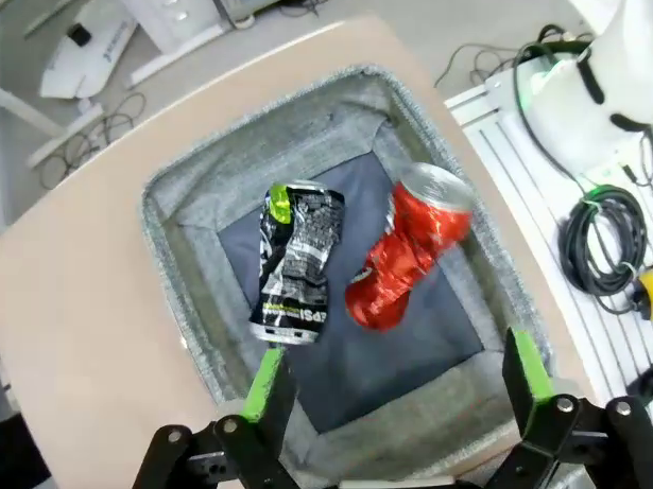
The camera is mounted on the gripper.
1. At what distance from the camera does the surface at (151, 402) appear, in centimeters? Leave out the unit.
32.6
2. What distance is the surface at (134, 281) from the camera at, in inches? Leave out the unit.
13.5
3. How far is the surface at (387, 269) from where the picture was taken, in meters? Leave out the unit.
0.265
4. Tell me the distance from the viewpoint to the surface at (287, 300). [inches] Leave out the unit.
10.9
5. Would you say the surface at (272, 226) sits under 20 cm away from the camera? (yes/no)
No
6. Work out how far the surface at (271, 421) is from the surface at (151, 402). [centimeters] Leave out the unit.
28.5
